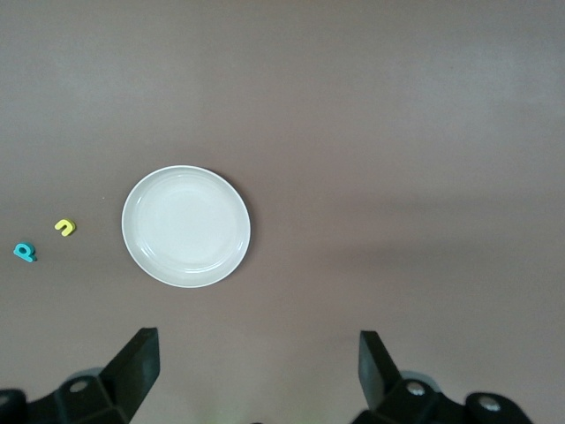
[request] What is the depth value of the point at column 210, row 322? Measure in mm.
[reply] 601 mm
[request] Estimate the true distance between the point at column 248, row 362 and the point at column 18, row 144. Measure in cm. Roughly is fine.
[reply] 52 cm
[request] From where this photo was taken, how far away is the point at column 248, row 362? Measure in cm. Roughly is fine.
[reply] 62 cm
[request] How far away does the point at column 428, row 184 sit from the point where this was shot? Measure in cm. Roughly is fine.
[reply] 55 cm
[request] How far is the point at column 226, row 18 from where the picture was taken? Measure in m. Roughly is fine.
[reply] 0.48 m
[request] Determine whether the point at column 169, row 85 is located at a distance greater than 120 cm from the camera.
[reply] no
